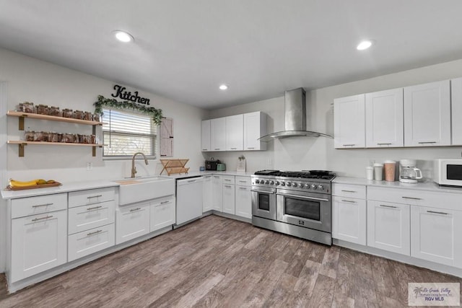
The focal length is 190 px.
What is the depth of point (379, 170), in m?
2.865
